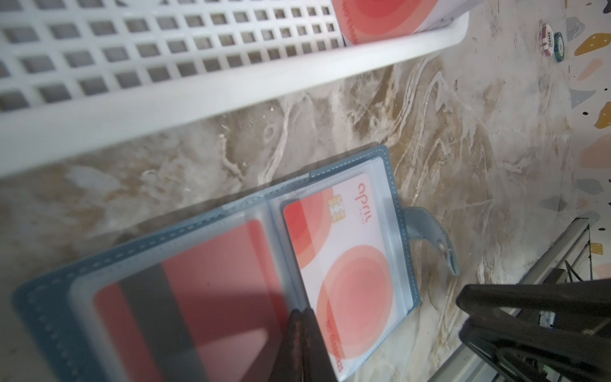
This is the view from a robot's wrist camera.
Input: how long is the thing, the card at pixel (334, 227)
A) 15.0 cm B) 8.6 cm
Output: B) 8.6 cm
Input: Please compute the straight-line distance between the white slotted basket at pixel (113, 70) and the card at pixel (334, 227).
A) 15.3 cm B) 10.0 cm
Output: B) 10.0 cm
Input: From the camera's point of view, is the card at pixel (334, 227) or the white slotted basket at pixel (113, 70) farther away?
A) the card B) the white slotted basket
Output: A) the card
